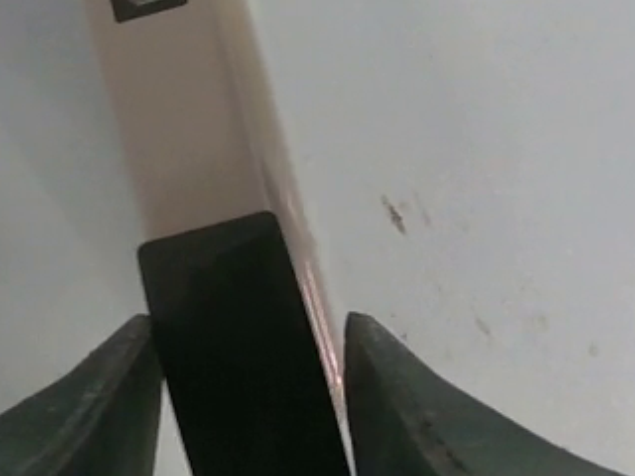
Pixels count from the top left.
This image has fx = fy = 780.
- true distance pixel (34,356) to pixel (403,328): 99 millimeters
- range to pixel (110,181): 196 millimeters
- camera-to-pixel (524,274) distance: 214 millimeters
- distance camera to pixel (457,328): 213 millimeters
- camera depth of pixel (34,356): 203 millimeters
